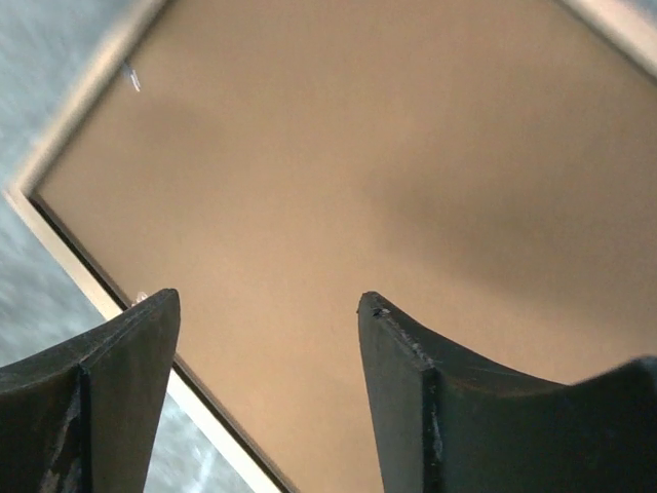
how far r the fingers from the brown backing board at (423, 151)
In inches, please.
About 6.2 in

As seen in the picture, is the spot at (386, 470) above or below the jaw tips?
Below

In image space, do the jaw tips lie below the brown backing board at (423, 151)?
Yes

